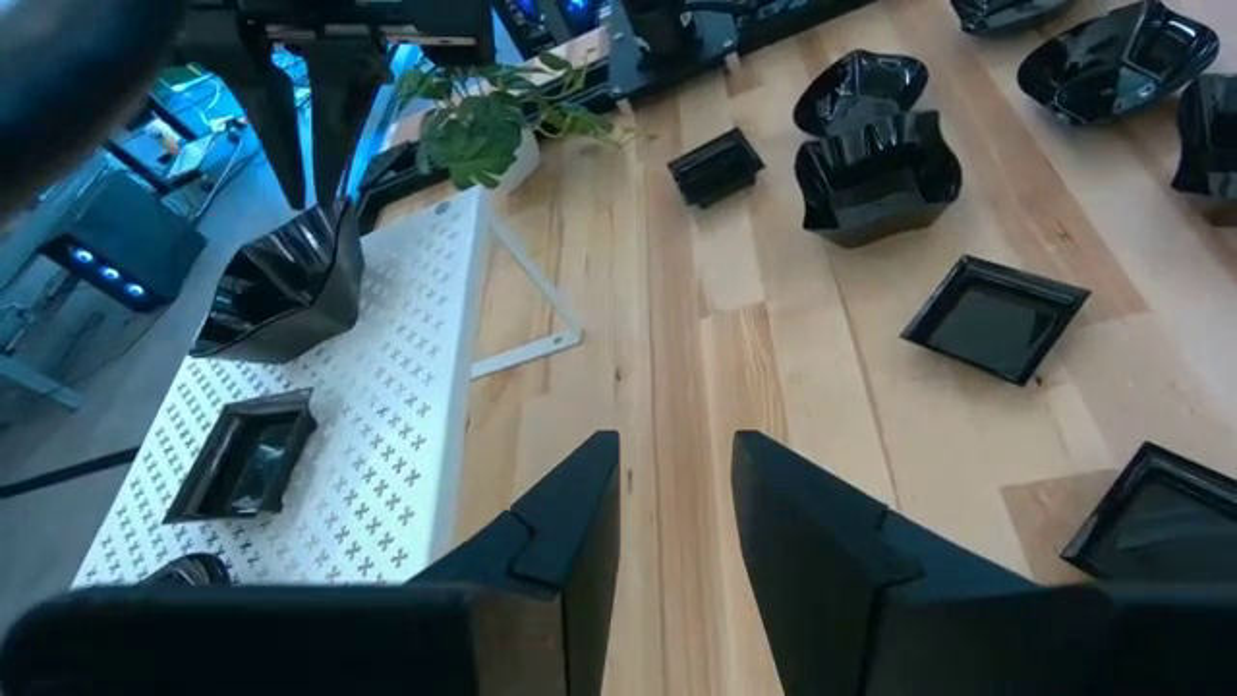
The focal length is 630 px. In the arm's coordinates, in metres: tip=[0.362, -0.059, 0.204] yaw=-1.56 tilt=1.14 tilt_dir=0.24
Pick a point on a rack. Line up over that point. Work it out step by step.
Rack: at (331, 464)
Spot straight below the gripper: below the image
Offset right in the image ~ -0.184 m
Offset up in the image ~ 0.086 m
Image right, in the arm's axes = (cos(yaw), sin(yaw)) = (cos(-1.56), sin(-1.56)) = (0.011, -1.000)
Image up, in the arm's axes = (-sin(yaw), cos(yaw)) = (1.000, 0.011)
Move = offset right * image right + offset up * image up = -0.184 * (0.011, -1.000) + 0.086 * (1.000, 0.011) = (0.084, 0.185) m
New position = tip + move = (0.362, -0.059) + (0.084, 0.185) = (0.446, 0.126) m
Length of the move = sqrt(0.084**2 + 0.185**2) = 0.203 m
Lined up before the move (within 0.02 m)? 0.203 >= 0.02, so no
